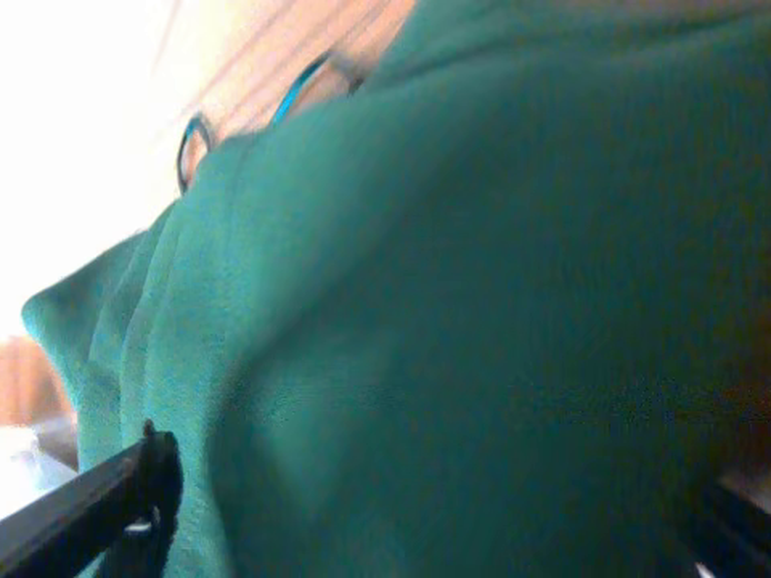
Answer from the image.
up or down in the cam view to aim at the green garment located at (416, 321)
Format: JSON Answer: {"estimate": "up"}
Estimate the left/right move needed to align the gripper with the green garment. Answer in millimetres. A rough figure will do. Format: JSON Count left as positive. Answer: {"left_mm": -3}
